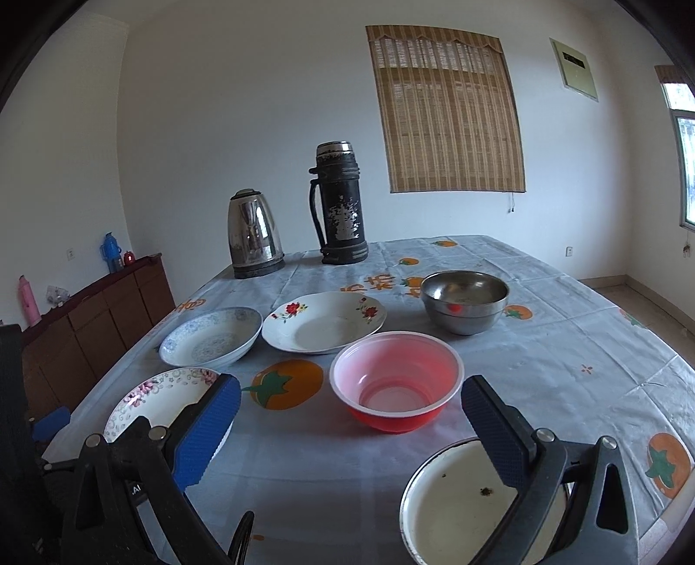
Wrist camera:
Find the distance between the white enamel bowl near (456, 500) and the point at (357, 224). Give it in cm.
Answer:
around 65.2 cm
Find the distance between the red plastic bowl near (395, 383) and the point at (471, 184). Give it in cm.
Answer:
around 203.6 cm
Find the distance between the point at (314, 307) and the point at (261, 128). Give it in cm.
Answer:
around 189.5 cm
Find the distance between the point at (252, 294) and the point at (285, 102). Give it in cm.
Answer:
around 179.1 cm
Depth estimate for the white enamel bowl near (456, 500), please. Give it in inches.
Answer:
around 5.6 in
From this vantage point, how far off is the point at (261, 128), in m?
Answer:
around 1.655 m
